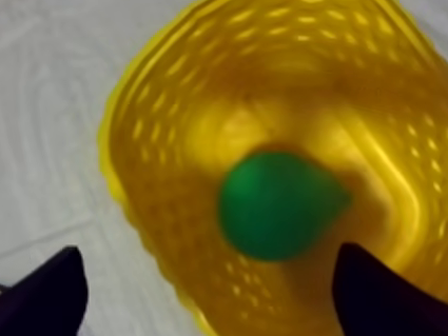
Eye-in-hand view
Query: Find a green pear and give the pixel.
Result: x=275, y=203
